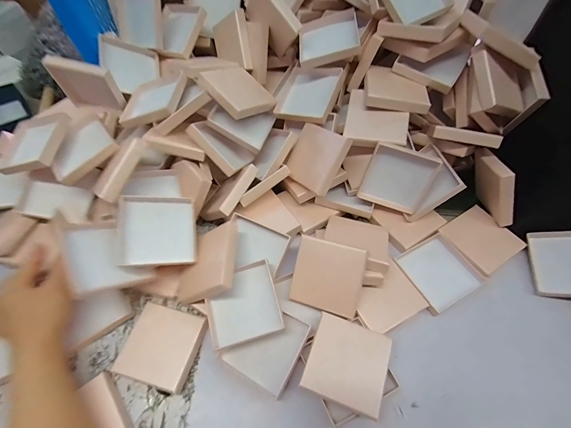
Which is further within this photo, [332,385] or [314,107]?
[314,107]

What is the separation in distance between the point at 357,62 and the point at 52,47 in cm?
57.7

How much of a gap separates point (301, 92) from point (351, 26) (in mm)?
100

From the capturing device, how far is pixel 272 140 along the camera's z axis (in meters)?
0.429

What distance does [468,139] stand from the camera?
362 millimetres

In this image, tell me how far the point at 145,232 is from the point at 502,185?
481 mm

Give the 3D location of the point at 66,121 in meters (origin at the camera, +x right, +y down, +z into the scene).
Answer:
(-0.273, -0.116, 0.379)

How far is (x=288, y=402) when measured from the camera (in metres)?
0.301

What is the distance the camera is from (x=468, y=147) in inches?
14.64

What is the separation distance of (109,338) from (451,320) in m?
0.380

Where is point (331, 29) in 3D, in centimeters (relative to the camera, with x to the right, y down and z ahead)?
(6.0, -23.7, 39.3)

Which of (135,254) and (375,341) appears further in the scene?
(135,254)

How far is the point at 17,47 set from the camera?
61.7 centimetres

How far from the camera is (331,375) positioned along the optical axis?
0.952 ft

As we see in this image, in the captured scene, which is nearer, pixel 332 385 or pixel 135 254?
pixel 332 385

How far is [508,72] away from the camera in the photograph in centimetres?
35.8

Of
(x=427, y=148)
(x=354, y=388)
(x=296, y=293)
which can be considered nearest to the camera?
(x=354, y=388)

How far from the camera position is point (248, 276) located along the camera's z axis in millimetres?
337

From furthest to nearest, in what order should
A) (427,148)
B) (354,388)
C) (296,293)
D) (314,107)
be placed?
(314,107) → (427,148) → (296,293) → (354,388)

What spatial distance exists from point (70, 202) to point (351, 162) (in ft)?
1.222

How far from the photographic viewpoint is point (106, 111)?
0.401 meters

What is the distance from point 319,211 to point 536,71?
0.958 feet

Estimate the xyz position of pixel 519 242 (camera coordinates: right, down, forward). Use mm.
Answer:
(291, 35, 380)
